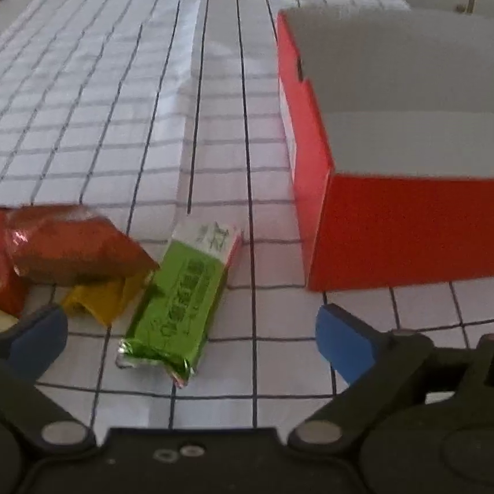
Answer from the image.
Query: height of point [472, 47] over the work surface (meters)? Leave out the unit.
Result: 0.077
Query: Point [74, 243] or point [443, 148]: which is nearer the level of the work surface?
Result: point [443, 148]
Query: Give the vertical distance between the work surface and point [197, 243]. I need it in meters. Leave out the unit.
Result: 0.019
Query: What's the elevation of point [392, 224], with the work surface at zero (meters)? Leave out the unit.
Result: 0.071
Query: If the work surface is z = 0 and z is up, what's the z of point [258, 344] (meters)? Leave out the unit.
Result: 0.000
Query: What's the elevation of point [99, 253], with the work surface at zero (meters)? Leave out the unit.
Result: 0.056
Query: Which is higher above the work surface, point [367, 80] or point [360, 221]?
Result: point [360, 221]
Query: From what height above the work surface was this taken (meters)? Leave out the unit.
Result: 0.244
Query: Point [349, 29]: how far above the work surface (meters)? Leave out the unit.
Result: 0.087
